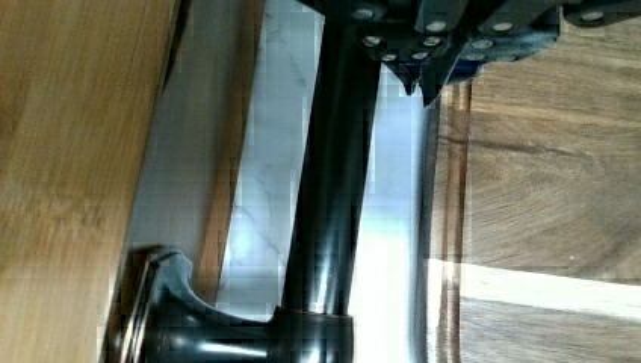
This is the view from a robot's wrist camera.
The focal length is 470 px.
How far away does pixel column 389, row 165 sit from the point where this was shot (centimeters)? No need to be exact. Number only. 23
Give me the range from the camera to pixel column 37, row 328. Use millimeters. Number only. 90
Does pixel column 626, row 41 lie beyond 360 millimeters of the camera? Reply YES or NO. NO.
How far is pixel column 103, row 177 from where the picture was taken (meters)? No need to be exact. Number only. 0.10
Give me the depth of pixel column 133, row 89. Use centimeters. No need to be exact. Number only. 10
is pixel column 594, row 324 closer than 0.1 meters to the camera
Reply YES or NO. NO.
